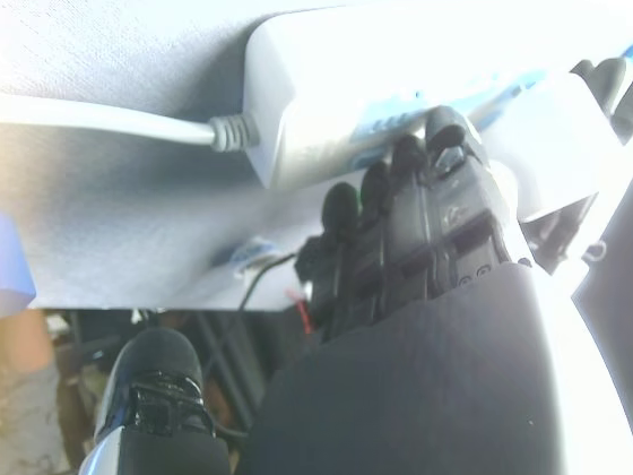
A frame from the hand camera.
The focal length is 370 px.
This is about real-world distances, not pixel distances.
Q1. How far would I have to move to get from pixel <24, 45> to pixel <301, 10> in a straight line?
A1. Around 7.9 centimetres

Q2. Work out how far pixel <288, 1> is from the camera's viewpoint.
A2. Around 12.4 centimetres

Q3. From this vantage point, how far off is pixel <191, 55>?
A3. Around 12.5 centimetres

